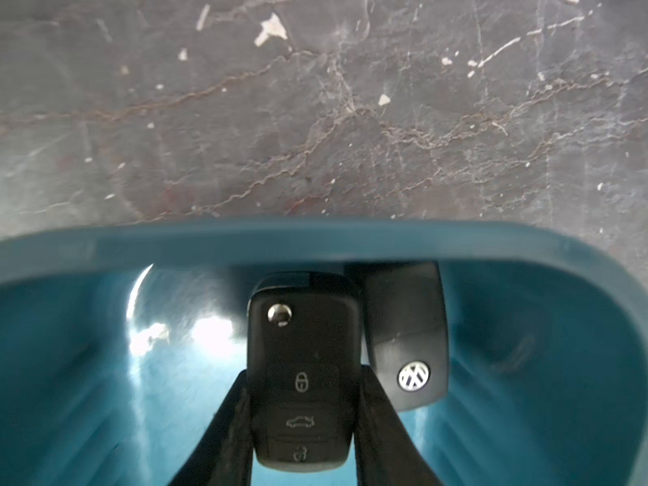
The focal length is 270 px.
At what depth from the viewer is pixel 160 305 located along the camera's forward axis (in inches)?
4.04

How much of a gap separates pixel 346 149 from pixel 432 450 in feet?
0.438

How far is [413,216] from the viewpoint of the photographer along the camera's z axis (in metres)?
0.116

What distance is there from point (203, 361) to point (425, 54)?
0.469 ft

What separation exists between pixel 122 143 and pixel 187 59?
1.39 inches

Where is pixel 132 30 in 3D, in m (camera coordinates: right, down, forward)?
(-0.062, -0.065, 0.081)

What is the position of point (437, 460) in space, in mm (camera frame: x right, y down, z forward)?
(50, 92, 131)

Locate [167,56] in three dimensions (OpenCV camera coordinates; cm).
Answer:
(-5.2, -5.9, 8.5)

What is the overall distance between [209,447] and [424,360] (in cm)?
8.1

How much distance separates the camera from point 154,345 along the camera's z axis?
10.5 cm

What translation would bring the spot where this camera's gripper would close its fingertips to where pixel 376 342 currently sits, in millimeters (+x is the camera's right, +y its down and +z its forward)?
(26, -13, 7)

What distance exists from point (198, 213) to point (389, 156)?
0.077m

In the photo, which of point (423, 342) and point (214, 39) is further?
point (423, 342)

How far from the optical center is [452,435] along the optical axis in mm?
123

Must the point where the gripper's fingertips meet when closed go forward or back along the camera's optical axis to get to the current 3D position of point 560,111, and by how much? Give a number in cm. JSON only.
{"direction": "forward", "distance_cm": 1.9}

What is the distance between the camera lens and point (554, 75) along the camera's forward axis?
11.2 cm

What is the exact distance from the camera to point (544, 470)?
0.090m

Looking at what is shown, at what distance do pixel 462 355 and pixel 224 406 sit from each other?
9.1 cm

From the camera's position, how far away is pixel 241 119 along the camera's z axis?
0.094m

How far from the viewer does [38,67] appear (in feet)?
0.259

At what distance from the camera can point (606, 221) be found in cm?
13.4

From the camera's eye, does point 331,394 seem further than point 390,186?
No

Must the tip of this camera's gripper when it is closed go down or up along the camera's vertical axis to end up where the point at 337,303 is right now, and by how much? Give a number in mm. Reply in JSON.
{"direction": "up", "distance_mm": 32}

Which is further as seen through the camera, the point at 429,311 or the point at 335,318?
the point at 429,311

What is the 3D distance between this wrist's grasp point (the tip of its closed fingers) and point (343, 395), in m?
0.024
